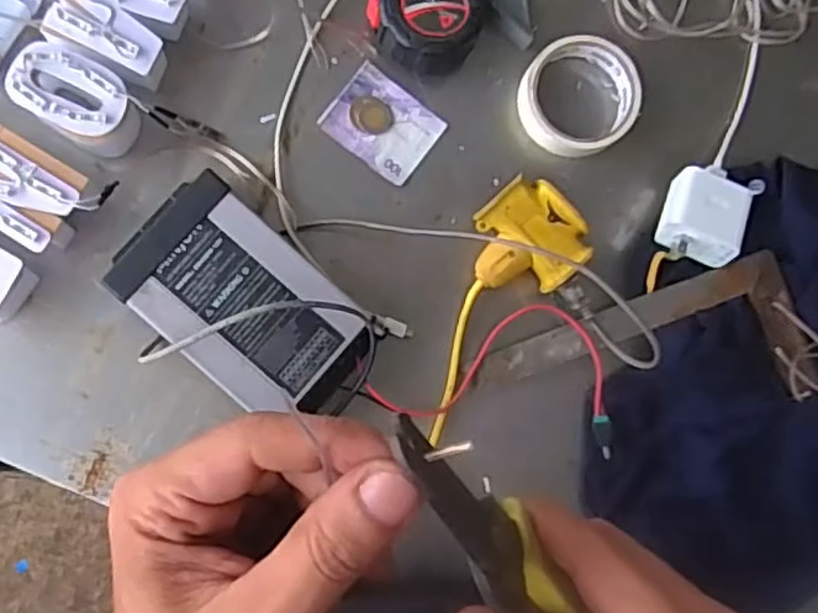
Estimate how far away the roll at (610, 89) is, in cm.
57.9
